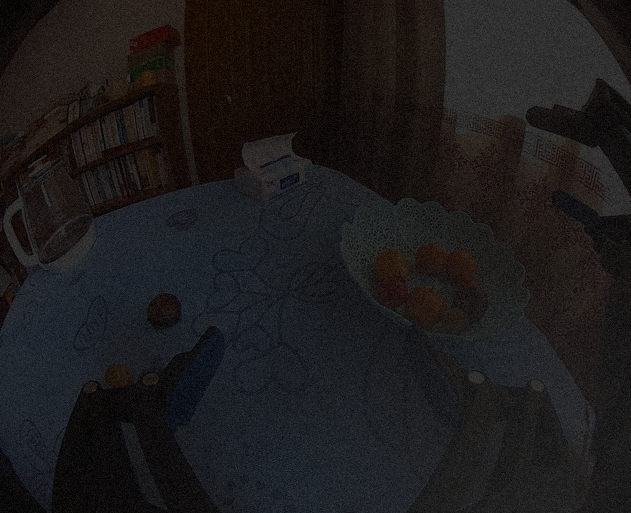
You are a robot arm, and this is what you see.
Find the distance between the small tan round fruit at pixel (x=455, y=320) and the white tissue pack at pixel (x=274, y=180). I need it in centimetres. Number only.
35.3
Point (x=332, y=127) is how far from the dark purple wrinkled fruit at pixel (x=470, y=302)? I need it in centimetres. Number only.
125.5
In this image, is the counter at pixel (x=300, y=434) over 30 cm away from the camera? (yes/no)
No
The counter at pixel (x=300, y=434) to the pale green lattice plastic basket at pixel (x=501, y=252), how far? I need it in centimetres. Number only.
29.1
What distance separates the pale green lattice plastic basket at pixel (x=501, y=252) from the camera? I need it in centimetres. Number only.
23.3
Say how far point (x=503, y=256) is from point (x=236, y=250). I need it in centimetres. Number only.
34.0
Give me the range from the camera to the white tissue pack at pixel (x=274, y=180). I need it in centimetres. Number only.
40.6
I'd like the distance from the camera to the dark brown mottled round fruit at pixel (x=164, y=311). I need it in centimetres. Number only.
20.3
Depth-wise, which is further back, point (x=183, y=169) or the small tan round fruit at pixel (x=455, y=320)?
point (x=183, y=169)
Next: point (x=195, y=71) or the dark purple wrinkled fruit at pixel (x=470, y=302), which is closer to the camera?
dark purple wrinkled fruit at pixel (x=470, y=302)
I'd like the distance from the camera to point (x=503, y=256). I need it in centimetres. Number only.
23.0
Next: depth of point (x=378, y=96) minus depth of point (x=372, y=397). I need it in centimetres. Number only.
58.6
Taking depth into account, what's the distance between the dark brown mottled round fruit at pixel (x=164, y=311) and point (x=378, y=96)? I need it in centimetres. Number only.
95.3
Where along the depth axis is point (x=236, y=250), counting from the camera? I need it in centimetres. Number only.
30.4
